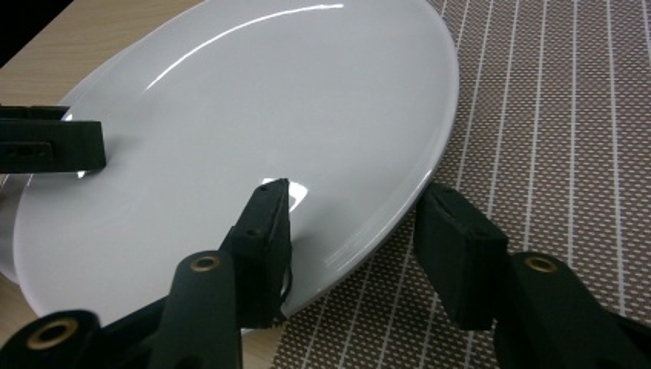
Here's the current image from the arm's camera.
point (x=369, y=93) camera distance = 12.8cm
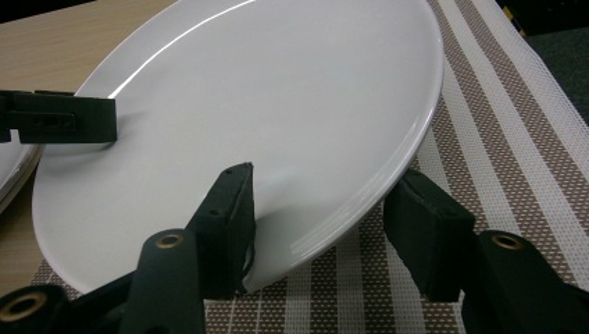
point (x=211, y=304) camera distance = 13.9cm
